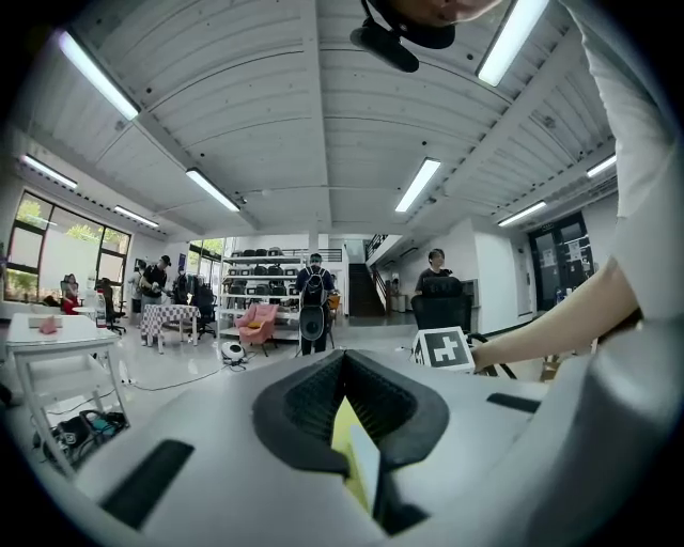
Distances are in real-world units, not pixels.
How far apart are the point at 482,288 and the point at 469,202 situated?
184.0 centimetres

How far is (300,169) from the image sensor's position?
2.107 meters

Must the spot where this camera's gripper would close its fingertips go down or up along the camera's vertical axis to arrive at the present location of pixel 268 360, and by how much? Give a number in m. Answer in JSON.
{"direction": "down", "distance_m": 1.301}

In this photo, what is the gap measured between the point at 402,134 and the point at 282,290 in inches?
129.08

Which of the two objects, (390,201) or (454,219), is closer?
(390,201)

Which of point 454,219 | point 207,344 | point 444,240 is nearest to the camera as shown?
point 207,344

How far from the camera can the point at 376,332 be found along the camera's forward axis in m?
3.593

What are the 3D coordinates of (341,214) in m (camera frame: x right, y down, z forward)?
(-0.008, -1.308, 3.487)

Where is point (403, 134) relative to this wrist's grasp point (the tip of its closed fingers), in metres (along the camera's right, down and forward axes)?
(0.709, -1.671, 1.363)

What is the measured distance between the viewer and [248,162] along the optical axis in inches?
72.62

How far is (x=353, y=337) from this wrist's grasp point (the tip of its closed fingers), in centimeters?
372.6

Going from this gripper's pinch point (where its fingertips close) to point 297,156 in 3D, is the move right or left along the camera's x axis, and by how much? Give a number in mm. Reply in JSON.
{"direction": "left", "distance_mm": 599}

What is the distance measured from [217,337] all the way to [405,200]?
14.873 ft

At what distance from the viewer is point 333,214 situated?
348.6 cm

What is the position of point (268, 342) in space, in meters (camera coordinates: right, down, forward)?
(-1.499, 1.437, 3.013)

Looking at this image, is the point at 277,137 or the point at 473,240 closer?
the point at 277,137

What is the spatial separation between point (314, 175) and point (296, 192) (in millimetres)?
545

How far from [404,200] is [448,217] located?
188.9cm

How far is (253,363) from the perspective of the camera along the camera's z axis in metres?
2.017

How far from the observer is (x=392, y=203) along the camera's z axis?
3002 mm

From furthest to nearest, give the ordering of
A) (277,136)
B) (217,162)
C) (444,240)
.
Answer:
1. (444,240)
2. (217,162)
3. (277,136)

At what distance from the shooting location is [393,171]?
83.93 inches

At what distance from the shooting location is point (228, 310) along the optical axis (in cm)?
313.1

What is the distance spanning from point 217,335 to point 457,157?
5.440 m

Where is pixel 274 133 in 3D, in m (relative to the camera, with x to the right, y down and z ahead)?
(-0.785, -1.626, 1.449)

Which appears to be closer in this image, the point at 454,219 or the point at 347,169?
the point at 347,169

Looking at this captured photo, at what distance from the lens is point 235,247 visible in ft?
17.402
